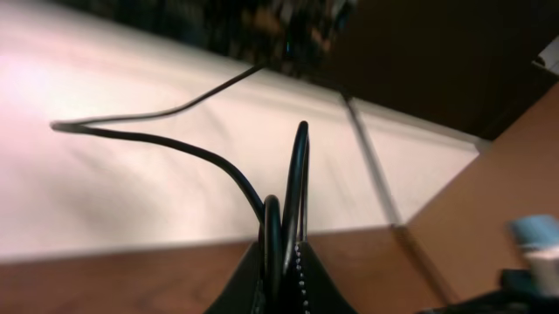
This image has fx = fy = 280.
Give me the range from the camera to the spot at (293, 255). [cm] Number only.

8.3

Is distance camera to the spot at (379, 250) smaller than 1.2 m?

Yep.

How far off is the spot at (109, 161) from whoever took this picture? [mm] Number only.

379

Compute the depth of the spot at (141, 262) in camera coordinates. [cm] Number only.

51.4

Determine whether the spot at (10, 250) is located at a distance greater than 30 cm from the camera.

Yep.

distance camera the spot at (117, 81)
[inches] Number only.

12.3

